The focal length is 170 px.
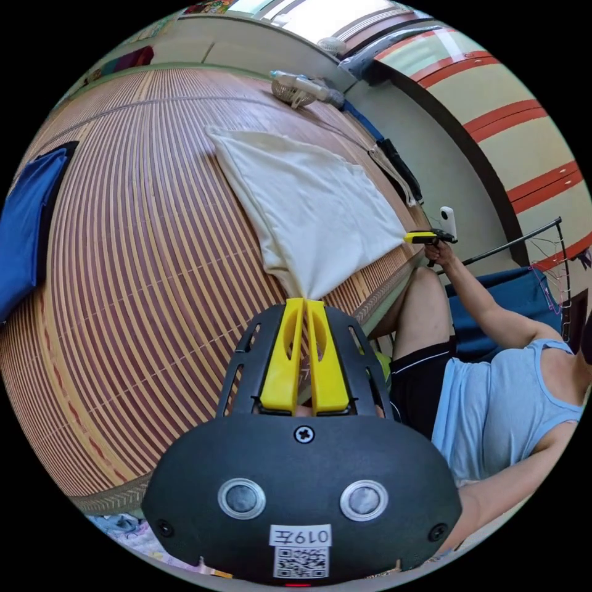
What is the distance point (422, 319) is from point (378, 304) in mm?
382

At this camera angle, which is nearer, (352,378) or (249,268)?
(352,378)

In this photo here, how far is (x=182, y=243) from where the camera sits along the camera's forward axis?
180 millimetres

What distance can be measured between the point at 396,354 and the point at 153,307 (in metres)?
0.797

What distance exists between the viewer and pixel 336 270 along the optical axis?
0.948 feet

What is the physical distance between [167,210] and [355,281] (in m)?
0.364

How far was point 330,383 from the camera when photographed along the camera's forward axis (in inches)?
2.75

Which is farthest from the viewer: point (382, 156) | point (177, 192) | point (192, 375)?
point (382, 156)

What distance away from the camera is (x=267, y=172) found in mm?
263

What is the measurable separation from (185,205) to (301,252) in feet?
0.605

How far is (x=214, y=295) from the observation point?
0.193 meters

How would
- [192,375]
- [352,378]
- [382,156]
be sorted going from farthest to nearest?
[382,156], [192,375], [352,378]

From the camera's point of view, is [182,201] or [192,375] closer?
[192,375]

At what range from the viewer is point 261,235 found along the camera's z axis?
0.235 m

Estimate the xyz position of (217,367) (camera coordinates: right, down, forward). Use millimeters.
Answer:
(-93, 74, 175)

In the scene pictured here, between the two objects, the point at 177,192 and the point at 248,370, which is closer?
the point at 248,370

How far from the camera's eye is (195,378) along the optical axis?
157mm

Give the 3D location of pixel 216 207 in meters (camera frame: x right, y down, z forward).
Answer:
(-0.120, -0.137, 0.214)

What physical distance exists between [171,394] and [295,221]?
0.962ft

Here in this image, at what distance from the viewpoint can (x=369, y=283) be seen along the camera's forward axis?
400 mm

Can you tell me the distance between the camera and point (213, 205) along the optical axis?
211mm

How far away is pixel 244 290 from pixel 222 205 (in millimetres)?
136

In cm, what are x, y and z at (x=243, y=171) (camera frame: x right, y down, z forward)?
(-8.9, -20.8, 22.4)
